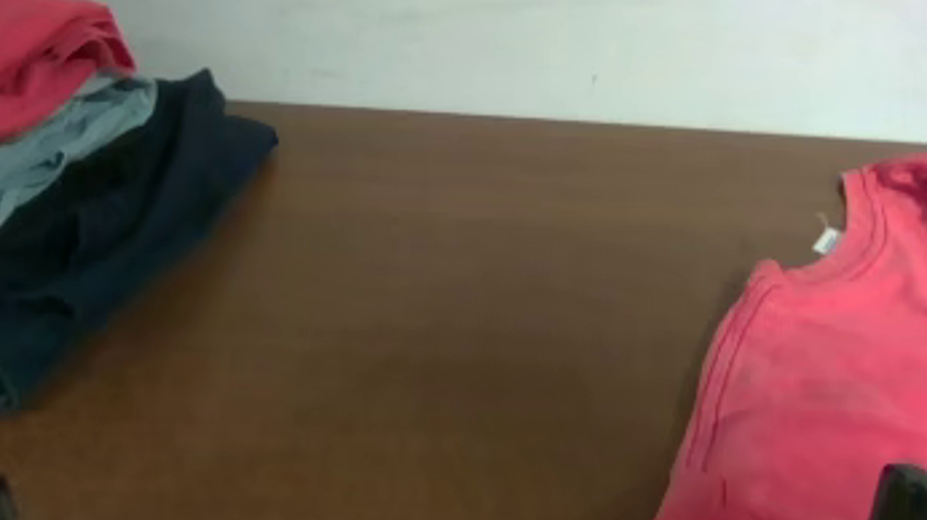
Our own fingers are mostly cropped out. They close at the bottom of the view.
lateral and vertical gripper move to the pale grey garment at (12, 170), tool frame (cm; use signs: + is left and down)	(20.4, 8.8)
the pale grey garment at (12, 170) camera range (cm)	39.9
